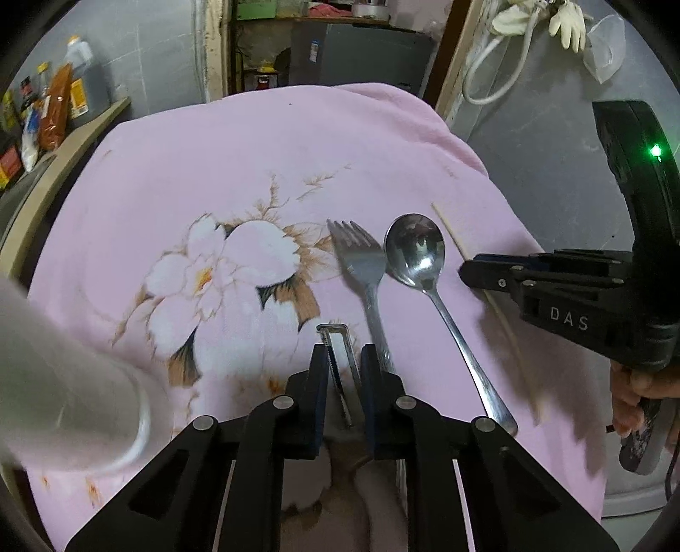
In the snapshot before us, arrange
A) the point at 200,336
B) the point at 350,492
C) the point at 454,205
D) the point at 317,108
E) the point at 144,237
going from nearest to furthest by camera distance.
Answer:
the point at 350,492, the point at 200,336, the point at 144,237, the point at 454,205, the point at 317,108

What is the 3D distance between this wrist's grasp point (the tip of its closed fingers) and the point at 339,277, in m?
0.045

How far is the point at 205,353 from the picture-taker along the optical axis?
114 mm

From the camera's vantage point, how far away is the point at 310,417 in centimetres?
7.1

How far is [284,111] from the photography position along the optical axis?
24.5 centimetres

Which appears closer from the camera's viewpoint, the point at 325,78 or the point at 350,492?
the point at 350,492

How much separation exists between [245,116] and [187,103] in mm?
434

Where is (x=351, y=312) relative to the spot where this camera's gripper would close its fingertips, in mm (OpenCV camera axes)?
(6, -20, 11)

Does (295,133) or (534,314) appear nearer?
(534,314)

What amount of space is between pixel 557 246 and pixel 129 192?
89.5cm

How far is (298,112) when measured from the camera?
247mm

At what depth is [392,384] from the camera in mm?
91

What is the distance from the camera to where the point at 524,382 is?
12.8 centimetres

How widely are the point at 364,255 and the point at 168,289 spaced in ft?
0.390

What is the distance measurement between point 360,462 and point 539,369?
13.2 cm

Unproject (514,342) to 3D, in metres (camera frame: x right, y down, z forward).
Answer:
(0.113, 0.037, 0.142)

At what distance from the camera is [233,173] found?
18.4 centimetres

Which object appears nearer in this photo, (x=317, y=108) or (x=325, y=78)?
(x=317, y=108)

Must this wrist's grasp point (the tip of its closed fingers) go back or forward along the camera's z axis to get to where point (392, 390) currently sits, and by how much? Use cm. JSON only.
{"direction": "back", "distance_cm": 4.3}

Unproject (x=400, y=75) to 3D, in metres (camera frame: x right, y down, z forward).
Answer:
(0.258, -0.915, 0.837)

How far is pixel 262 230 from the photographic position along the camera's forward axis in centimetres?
15.9

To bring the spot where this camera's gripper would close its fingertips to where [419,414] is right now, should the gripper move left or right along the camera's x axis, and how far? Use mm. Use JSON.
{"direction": "right", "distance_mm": 24}

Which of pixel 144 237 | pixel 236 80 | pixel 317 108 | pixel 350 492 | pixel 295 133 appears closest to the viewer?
pixel 350 492

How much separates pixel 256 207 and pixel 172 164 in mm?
113

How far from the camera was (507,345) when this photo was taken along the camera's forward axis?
14.1cm

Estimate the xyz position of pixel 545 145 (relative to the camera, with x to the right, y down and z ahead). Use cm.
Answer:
(57.9, -40.3, 48.8)

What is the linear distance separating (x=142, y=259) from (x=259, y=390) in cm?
11.7
